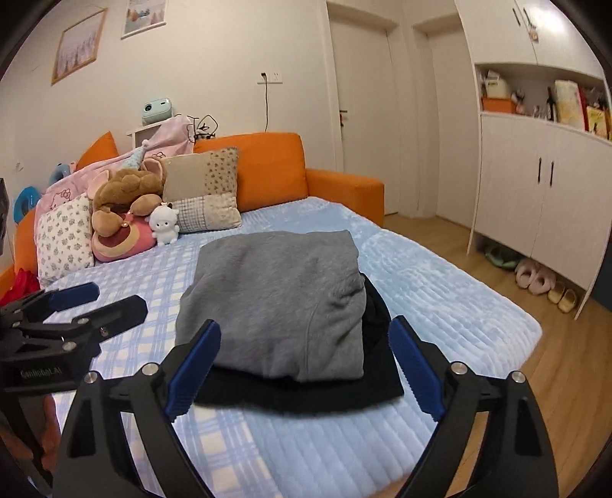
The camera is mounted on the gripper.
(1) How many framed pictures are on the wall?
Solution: There are two framed pictures on the wall.
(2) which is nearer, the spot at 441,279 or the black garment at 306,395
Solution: Should be the black garment at 306,395.
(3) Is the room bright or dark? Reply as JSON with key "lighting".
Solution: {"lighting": "bright"}
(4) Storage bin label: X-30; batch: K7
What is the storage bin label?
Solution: Bin X-30
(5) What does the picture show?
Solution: Black grippers with blue pads are in front of folded grey and black clothes on a light blue bed, with cushions, plush toys and a white cabinet behind.
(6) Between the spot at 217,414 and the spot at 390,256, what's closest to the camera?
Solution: The spot at 217,414, it seems.
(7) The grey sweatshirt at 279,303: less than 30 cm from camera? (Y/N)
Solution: Y
